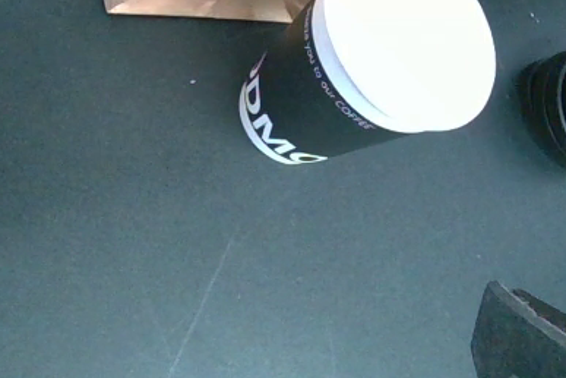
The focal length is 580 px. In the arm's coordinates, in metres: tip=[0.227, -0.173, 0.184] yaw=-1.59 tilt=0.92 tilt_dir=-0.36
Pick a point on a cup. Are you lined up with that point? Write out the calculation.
Cup: pixel (388, 56)
Where the gripper would land if lowered straight down: (49, 341)
Offset right in the image ~ 0.103 m
Offset up in the image ~ 0.107 m
Image right, in the arm's axes = (cos(yaw), sin(yaw)) = (cos(-1.59), sin(-1.59)) = (-0.019, -1.000)
Image up, in the arm's axes = (-sin(yaw), cos(yaw)) = (1.000, -0.019)
Move = offset right * image right + offset up * image up = 0.103 * (-0.019, -1.000) + 0.107 * (1.000, -0.019) = (0.105, -0.105) m
New position = tip + move = (0.227, -0.173) + (0.105, -0.105) = (0.332, -0.278) m
Length of the move = sqrt(0.105**2 + (-0.105)**2) = 0.148 m
Lined up (within 0.02 m)? 0.148 >= 0.02, so no
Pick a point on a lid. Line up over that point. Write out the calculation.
Lid: pixel (407, 25)
Where the gripper would land if lowered straight down: (49, 341)
Offset right in the image ~ 0.114 m
Offset up in the image ~ 0.122 m
Image right, in the arm's axes = (cos(yaw), sin(yaw)) = (cos(-1.59), sin(-1.59)) = (-0.019, -1.000)
Image up, in the arm's axes = (-sin(yaw), cos(yaw)) = (1.000, -0.019)
Move = offset right * image right + offset up * image up = 0.114 * (-0.019, -1.000) + 0.122 * (1.000, -0.019) = (0.120, -0.116) m
New position = tip + move = (0.227, -0.173) + (0.120, -0.116) = (0.347, -0.289) m
Length of the move = sqrt(0.120**2 + (-0.116)**2) = 0.167 m
Lined up before the move (within 0.02 m)? 0.167 >= 0.02, so no
